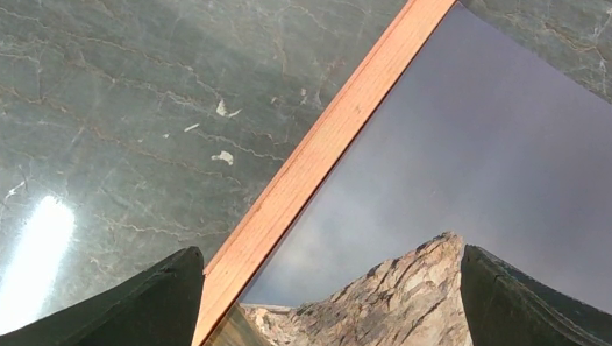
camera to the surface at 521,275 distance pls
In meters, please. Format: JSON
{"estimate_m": 0.111}
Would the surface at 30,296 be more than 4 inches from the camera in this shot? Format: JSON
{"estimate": true}
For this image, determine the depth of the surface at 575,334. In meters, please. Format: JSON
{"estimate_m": 0.079}
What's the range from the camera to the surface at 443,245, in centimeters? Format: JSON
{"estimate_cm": 22.9}
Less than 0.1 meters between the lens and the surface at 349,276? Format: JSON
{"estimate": false}
